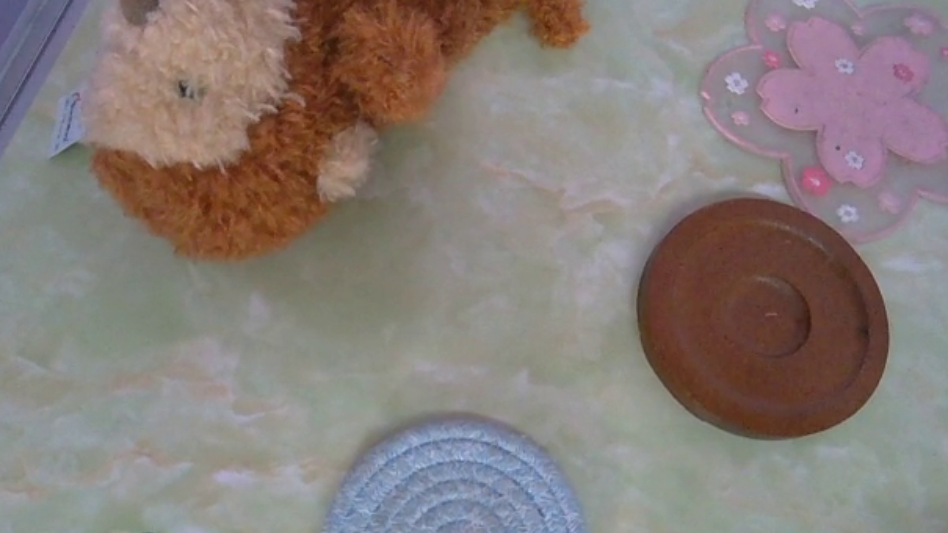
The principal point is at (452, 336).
Input: Vector, fingertips to the brown plush, camera axes x right, y down, z forward, inches.
Output: (-2.4, -4.4, 4.1)
